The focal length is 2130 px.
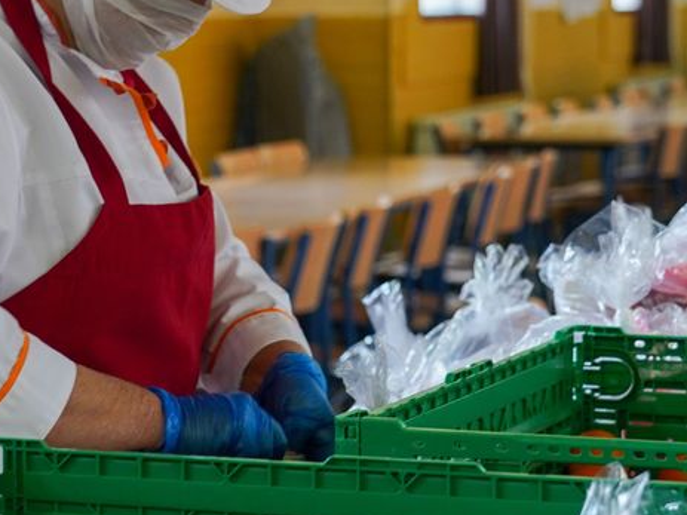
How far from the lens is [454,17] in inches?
384

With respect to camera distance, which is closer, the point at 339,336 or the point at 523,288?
the point at 523,288

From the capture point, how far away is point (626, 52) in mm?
9703

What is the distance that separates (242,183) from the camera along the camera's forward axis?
7198mm

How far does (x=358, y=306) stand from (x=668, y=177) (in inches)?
106

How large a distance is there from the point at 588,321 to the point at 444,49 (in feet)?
24.4

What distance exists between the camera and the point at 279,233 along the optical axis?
228 inches

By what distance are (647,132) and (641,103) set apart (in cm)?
113

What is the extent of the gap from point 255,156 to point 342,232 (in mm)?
1910

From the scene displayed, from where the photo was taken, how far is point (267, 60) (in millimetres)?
9061

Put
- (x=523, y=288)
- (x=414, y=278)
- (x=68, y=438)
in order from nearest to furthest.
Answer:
(x=68, y=438) < (x=523, y=288) < (x=414, y=278)

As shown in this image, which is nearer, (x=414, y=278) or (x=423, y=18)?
(x=414, y=278)

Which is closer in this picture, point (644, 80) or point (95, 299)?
point (95, 299)

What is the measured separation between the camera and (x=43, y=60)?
1912 millimetres

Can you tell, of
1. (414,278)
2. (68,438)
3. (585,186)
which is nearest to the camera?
(68,438)

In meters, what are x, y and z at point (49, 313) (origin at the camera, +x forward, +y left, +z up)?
(1.87, 0.26, -0.05)

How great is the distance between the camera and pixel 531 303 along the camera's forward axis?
8.54 ft

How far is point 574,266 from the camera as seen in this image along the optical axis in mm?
2466

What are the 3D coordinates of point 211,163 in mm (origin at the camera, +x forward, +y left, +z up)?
(8596, 533, 378)

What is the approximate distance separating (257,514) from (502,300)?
1.09m

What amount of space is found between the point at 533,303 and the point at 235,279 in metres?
0.54

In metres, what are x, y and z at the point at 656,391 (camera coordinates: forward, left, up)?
(1.92, -0.28, -0.12)

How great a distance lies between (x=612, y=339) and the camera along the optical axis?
6.28 ft
